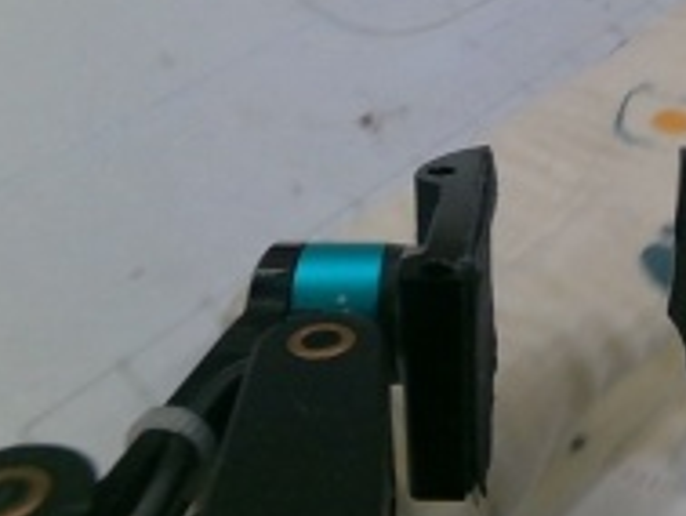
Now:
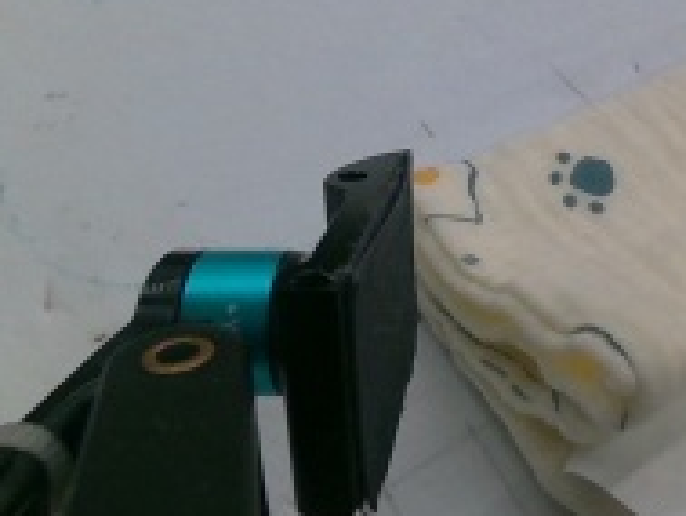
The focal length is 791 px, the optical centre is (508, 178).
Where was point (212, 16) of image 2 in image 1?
out of view
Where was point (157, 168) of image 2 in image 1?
out of view
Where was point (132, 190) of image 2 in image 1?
out of view
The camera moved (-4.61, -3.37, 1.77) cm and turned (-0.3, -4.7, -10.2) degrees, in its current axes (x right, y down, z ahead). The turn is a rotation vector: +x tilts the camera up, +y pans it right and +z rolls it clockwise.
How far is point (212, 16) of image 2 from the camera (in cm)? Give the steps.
Match in image 1: out of view, so can't triangulate
Depth ≈ 20.8 cm
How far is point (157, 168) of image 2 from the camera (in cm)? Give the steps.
Match in image 1: out of view, so can't triangulate
Depth ≈ 17.7 cm
